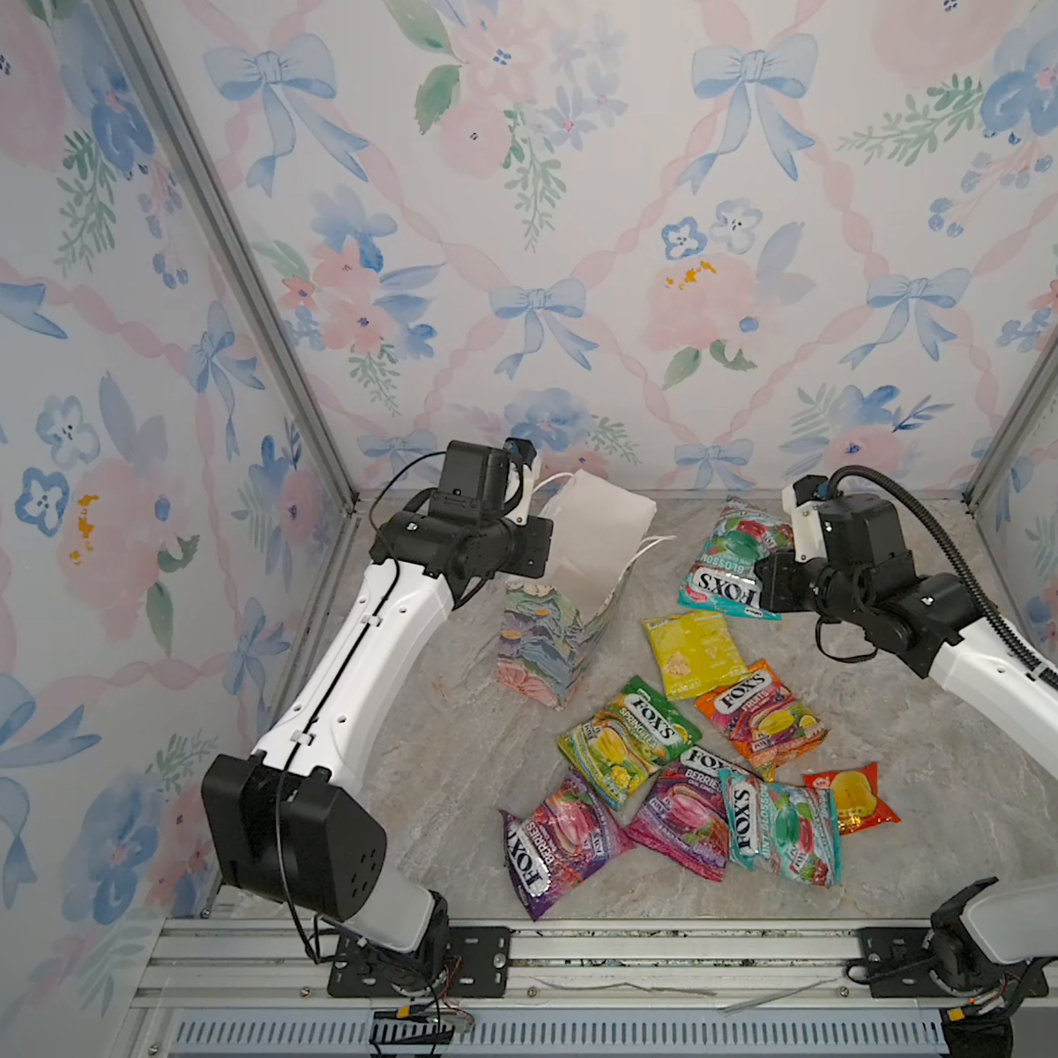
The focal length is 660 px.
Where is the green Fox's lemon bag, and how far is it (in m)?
(617, 753), 0.883 m
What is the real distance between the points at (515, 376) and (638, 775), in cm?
65.6
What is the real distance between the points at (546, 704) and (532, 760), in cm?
8.2
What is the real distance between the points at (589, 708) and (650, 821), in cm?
18.8
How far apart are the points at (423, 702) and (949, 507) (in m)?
0.986
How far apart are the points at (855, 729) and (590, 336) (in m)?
0.712
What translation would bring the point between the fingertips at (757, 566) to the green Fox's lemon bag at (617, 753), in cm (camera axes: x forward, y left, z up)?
7.9, 17.2, -25.1
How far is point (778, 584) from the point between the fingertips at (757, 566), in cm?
10.8
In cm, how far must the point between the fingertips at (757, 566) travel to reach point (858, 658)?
17.9
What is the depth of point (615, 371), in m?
1.071
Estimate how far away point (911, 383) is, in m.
1.098
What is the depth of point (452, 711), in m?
0.957
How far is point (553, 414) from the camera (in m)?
1.139
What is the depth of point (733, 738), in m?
0.910
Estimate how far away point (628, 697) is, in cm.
94.8
